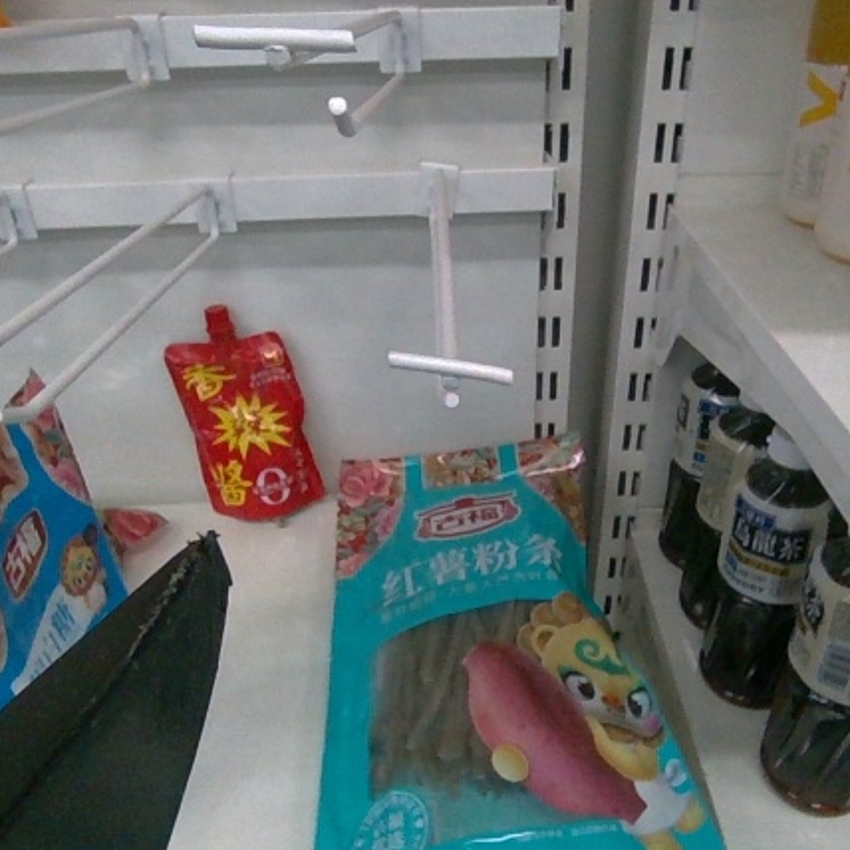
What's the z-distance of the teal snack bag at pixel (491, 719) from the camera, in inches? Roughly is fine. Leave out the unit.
17

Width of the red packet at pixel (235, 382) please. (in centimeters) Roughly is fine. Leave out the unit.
9

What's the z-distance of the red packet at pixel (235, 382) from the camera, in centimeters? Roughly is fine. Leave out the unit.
60

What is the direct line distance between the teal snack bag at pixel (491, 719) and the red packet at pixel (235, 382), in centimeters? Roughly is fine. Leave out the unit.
32

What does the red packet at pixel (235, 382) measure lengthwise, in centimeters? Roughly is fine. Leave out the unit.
18

